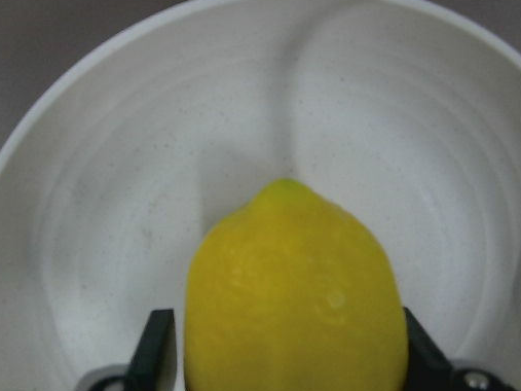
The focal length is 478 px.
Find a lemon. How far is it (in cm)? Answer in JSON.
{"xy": [287, 313], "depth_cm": 11.2}
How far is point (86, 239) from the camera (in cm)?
15.6
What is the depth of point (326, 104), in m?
0.151
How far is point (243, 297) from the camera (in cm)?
11.5
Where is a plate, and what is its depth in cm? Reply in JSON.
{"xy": [170, 169], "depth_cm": 15.3}
